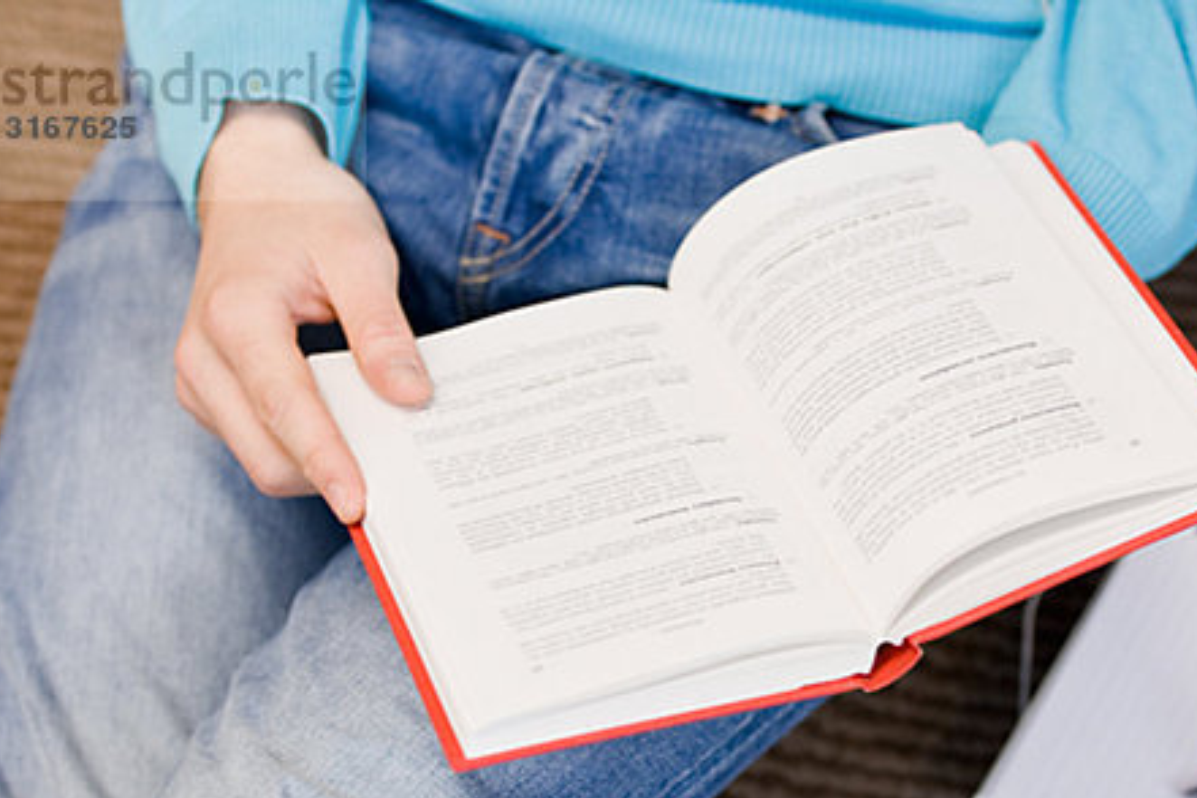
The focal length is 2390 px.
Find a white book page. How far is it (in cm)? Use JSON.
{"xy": [582, 511], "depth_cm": 78.2}
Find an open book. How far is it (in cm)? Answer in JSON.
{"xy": [785, 451], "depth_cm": 80.3}
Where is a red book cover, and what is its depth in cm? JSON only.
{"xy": [905, 650], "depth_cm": 78.3}
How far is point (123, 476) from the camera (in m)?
0.925
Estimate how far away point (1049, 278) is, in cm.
82.1
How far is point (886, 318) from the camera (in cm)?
80.4
